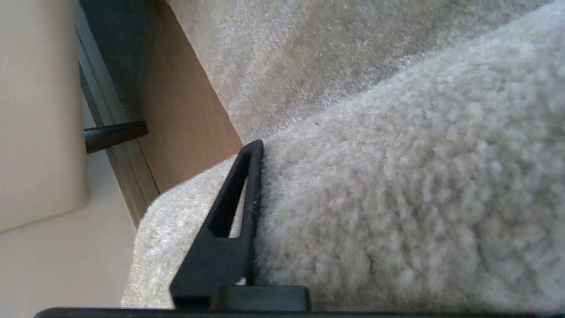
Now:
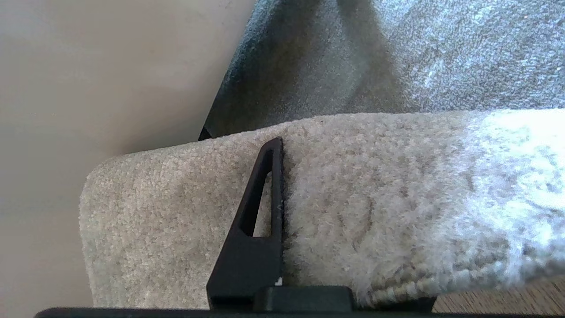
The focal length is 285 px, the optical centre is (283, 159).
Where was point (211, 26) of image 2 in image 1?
out of view
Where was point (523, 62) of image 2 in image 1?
out of view
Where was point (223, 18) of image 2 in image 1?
out of view
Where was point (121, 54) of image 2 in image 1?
out of view
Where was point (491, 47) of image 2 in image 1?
out of view
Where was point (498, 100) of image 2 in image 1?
out of view
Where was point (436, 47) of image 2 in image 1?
out of view
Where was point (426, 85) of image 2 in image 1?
out of view
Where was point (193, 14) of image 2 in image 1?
out of view
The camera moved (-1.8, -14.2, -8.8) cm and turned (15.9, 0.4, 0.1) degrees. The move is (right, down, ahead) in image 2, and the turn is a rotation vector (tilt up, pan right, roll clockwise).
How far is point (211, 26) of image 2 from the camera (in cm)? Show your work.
Match in image 1: out of view, so can't triangulate
Depth by eye ≈ 23.3 cm
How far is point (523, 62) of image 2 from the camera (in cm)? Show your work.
Match in image 1: out of view, so can't triangulate
Depth by eye ≈ 23.1 cm
